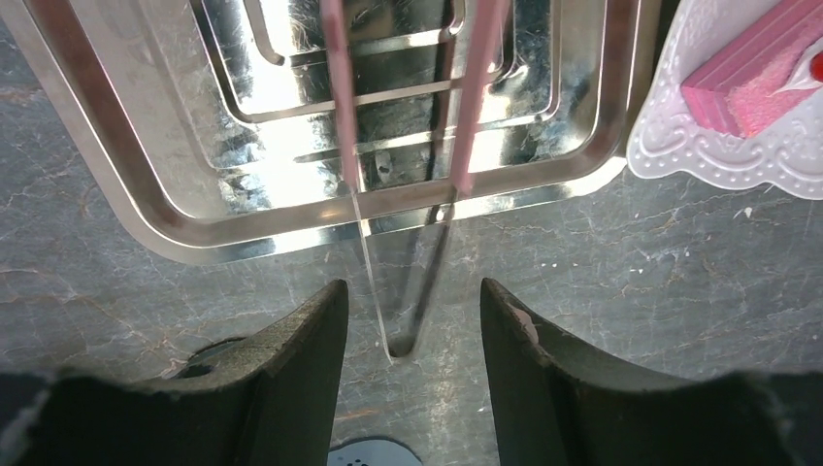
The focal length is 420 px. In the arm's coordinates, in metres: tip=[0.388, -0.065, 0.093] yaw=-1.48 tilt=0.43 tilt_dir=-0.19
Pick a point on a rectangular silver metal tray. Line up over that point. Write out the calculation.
Rectangular silver metal tray: pixel (183, 82)
Spot straight below the gripper: (394, 201)
Gap right in the image ~ -0.090 m
Gap up in the image ~ 0.062 m
Image right, in the arm's axes = (cos(yaw), sin(yaw)) = (cos(-1.48), sin(-1.48)) = (0.091, -0.996)
Image up, in the arm's axes = (-sin(yaw), cos(yaw)) = (0.996, 0.091)
Move = gap right * image right + gap up * image up = -0.090 * (0.091, -0.996) + 0.062 * (0.996, 0.091) = (0.054, 0.095) m
New position = tip + move = (0.388, -0.065) + (0.054, 0.095) = (0.442, 0.030) m
Distance to move = sqrt(0.054**2 + 0.095**2) = 0.109 m
Lined up before the move (within 0.02 m)? 0.109 >= 0.02, so no
